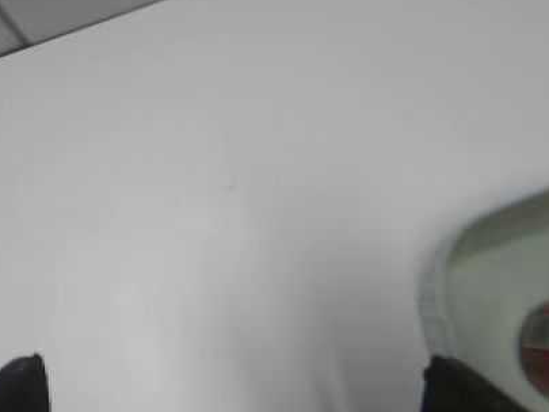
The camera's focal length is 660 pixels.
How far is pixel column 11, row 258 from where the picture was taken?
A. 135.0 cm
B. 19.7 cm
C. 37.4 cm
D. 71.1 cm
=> C. 37.4 cm
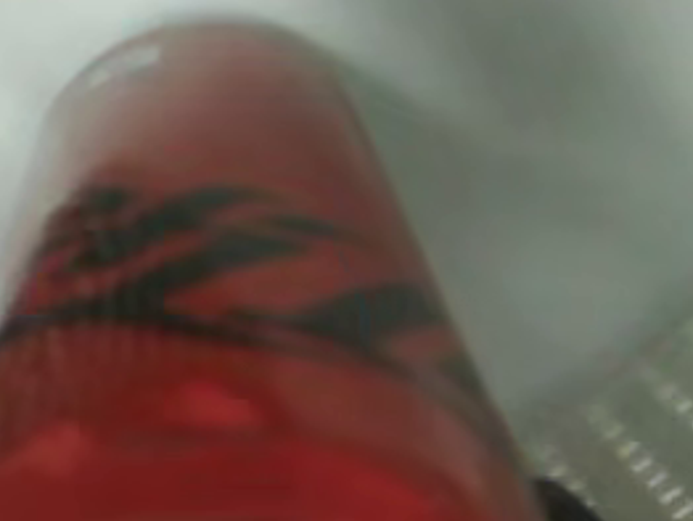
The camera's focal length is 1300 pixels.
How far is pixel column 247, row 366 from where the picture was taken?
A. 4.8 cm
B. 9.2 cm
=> B. 9.2 cm
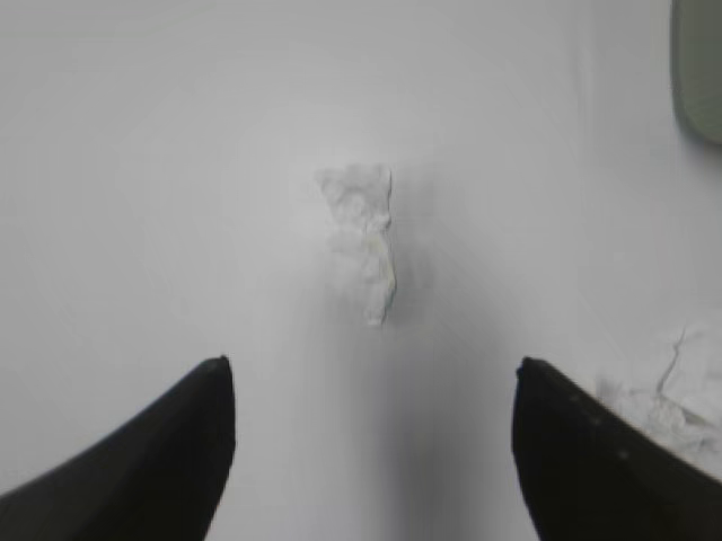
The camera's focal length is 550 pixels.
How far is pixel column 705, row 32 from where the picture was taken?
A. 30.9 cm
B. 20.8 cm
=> A. 30.9 cm
